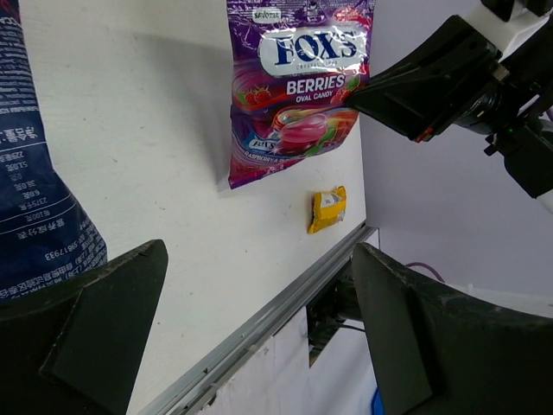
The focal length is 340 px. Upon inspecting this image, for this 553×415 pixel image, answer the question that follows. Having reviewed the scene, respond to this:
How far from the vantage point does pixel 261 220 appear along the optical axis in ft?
1.359

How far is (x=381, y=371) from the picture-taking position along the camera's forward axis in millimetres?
109

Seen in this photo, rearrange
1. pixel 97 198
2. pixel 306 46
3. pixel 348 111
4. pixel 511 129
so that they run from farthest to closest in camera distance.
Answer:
pixel 511 129 > pixel 348 111 > pixel 306 46 > pixel 97 198

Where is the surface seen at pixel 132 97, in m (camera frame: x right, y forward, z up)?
(-0.107, 0.263, 0.088)

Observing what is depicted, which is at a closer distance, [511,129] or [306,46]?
[306,46]

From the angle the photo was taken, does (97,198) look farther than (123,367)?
Yes

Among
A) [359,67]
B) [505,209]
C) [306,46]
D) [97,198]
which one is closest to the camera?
[97,198]

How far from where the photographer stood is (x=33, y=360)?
2.70 inches

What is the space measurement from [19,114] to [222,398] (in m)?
0.322

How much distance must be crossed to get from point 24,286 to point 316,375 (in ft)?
1.699

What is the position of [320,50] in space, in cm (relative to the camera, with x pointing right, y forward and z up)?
(4.0, 26.7, 12.7)

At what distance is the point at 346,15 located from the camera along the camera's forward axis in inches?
10.70

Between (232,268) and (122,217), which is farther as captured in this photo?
(232,268)

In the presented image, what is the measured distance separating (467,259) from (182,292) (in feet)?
2.183

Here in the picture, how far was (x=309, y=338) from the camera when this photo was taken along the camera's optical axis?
1.735ft

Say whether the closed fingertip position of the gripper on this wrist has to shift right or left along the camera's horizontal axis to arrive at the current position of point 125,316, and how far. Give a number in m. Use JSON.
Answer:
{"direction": "left", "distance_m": 0.042}

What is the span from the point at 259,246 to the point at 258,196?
6.1 centimetres

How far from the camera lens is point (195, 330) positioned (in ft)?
1.066

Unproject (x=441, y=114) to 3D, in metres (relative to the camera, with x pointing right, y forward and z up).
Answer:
(0.161, 0.316, 0.090)

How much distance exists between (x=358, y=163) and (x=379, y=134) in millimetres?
100

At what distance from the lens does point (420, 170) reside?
733mm

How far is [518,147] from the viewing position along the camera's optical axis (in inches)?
13.45

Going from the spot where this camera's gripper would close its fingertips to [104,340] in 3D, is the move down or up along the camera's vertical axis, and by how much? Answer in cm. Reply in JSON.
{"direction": "down", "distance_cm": 2.0}

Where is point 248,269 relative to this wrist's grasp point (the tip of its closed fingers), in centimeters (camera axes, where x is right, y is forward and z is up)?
(-2.0, 24.4, -5.1)

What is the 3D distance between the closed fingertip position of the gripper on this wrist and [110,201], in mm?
152

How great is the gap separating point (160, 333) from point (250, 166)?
0.561 feet

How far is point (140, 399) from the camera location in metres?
0.273
